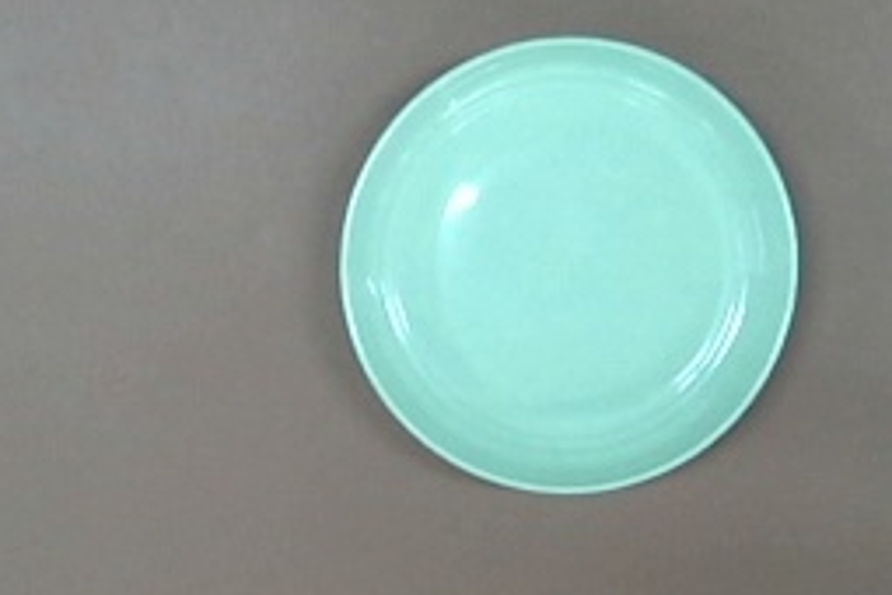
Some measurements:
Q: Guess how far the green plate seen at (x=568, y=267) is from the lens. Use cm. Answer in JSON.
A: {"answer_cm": 61.7}
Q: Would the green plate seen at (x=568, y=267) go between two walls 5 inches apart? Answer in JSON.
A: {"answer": false}
